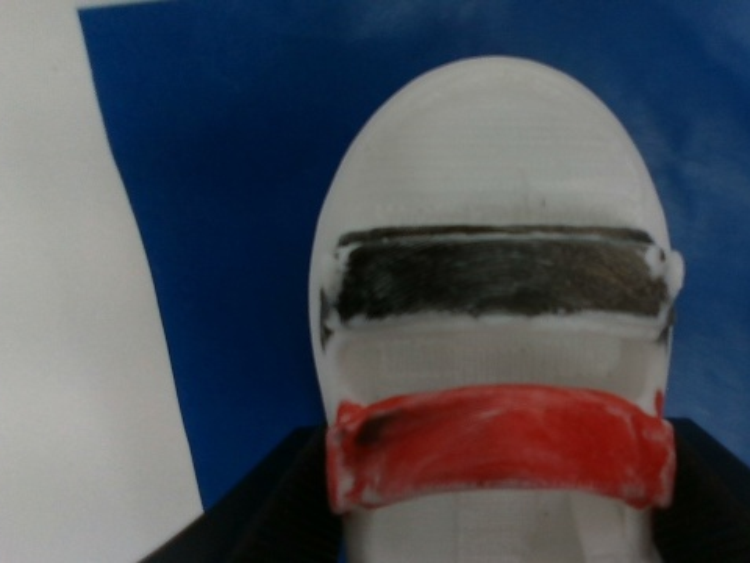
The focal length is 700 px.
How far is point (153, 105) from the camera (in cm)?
13.1
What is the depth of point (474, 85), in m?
0.103
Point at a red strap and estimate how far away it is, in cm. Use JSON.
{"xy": [485, 437], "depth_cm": 8.1}
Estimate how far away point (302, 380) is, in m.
0.145
